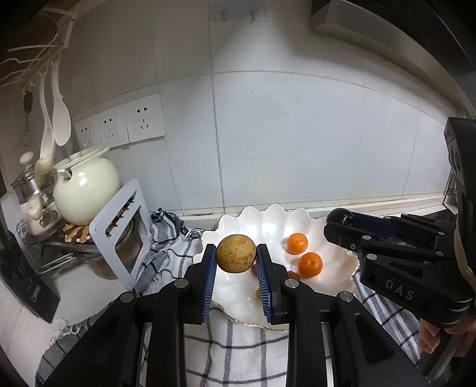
Can you estimate how wide the round tan-brown fruit actually is, in centimetres? Format: JSON
=> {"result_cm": 2.5}
Depth of the checked cloth from the viewer, in centimetres? Format: JSON
=> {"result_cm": 20.0}
From where this photo was taken, how far away is the cream teapot, in centimetres? Format: JSON
=> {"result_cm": 23.7}
Work out whether the white scalloped bowl or the round tan-brown fruit is the more distant one. Format: JSON
=> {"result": "white scalloped bowl"}
